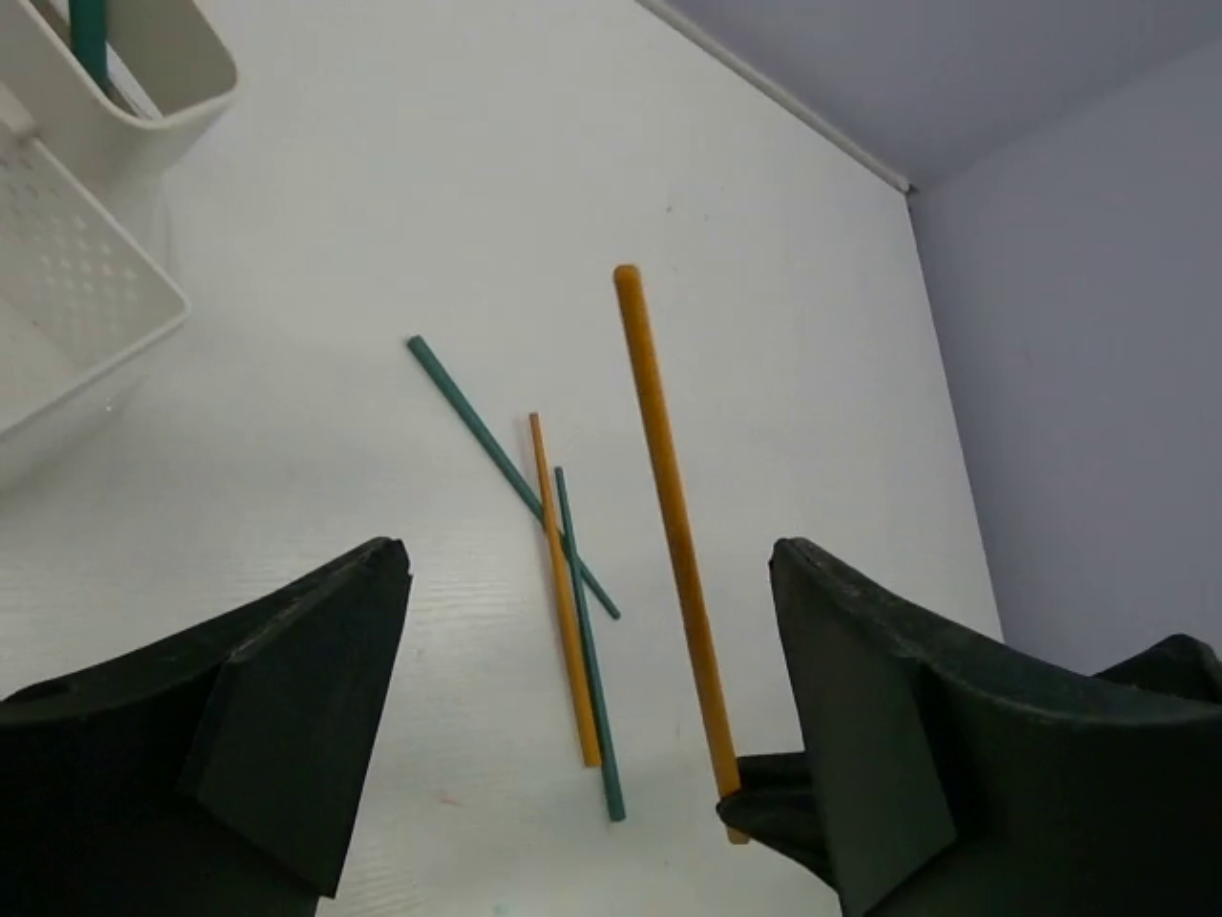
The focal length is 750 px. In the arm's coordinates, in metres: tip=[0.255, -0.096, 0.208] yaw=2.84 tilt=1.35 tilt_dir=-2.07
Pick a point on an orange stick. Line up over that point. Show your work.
Orange stick: at (569, 639)
Going straight down, the gripper lands at: (261, 658)
Gap right in the picture ≈ 0.151 m
Gap up in the picture ≈ 0.024 m
Picture right, in the arm's axes = (cos(yaw), sin(yaw)) = (cos(2.84), sin(2.84)) = (-0.955, 0.297)
Picture up, in the arm's axes = (-sin(yaw), cos(yaw)) = (-0.297, -0.955)
Move = gap right · picture right + gap up · picture up = 0.151 · (-0.955, 0.297) + 0.024 · (-0.297, -0.955) = (-0.151, 0.022) m
Goal = tip + move = (0.255, -0.096) + (-0.151, 0.022) = (0.104, -0.074) m
Length of the move = √((-0.151)² + 0.022²) = 0.153 m
Lined up already (within 0.02 m)? 0.153 ≥ 0.02, so no
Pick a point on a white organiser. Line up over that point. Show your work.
White organiser: at (90, 306)
Going straight down, the gripper lands at: (261, 658)
Gap right in the picture ≈ -0.087 m
Gap up in the picture ≈ 0.093 m
Picture right, in the arm's axes = (cos(yaw), sin(yaw)) = (cos(2.84), sin(2.84)) = (-0.955, 0.297)
Picture up, in the arm's axes = (-sin(yaw), cos(yaw)) = (-0.297, -0.955)
Move = gap right · picture right + gap up · picture up = -0.087 · (-0.955, 0.297) + 0.093 · (-0.297, -0.955) = (0.055, -0.115) m
Goal = tip + move = (0.255, -0.096) + (0.055, -0.115) = (0.310, -0.211) m
Length of the move = √(0.055² + (-0.115)²) = 0.127 m
Lined up already (within 0.02 m)? 0.127 ≥ 0.02, so no
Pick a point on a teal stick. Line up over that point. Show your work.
Teal stick: at (422, 352)
Going straight down, the gripper lands at: (261, 658)
Gap right in the picture ≈ 0.050 m
Gap up in the picture ≈ 0.154 m
Picture right, in the arm's axes = (cos(yaw), sin(yaw)) = (cos(2.84), sin(2.84)) = (-0.955, 0.297)
Picture up, in the arm's axes = (-sin(yaw), cos(yaw)) = (-0.297, -0.955)
Move = gap right · picture right + gap up · picture up = 0.050 · (-0.955, 0.297) + 0.154 · (-0.297, -0.955) = (-0.093, -0.132) m
Goal = tip + move = (0.255, -0.096) + (-0.093, -0.132) = (0.162, -0.228) m
Length of the move = √((-0.093)² + (-0.132)²) = 0.161 m
Lined up already (within 0.02 m)? 0.161 ≥ 0.02, so no
